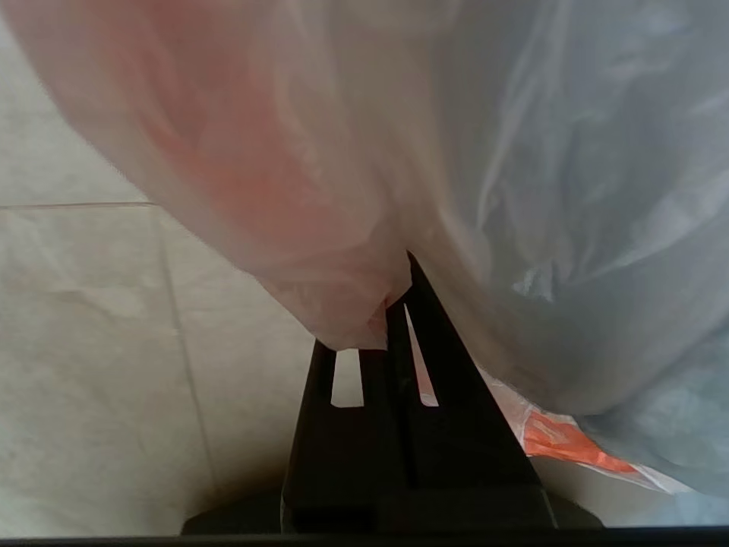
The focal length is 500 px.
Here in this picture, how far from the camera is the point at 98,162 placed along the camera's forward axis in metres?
0.332

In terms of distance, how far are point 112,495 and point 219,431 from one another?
0.171 metres

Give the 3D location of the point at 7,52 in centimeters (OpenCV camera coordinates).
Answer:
(-22.2, -13.8, 29.1)

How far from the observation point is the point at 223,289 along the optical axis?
0.399 metres

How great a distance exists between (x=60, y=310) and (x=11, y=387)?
114mm

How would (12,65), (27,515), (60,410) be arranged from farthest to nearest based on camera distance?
(27,515), (60,410), (12,65)

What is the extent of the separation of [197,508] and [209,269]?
0.336m

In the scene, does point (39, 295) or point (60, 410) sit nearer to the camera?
point (39, 295)

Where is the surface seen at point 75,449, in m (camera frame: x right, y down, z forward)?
(-0.302, 0.183, 0.490)

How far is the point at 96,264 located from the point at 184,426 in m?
0.198

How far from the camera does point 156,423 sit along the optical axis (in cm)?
48.0

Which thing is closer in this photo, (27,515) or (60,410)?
(60,410)

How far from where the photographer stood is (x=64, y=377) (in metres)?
0.437

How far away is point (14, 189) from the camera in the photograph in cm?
33.7

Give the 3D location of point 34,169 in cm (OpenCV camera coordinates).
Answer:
(-23.3, -7.3, 33.1)

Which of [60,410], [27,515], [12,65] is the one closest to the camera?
[12,65]

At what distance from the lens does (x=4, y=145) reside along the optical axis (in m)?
0.320

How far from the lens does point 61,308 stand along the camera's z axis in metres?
0.395

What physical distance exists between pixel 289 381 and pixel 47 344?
21.7 cm

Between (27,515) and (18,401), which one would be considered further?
(27,515)

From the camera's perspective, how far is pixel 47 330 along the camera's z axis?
1.334ft

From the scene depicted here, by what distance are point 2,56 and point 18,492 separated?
18.54 inches

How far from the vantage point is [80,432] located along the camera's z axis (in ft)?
1.569
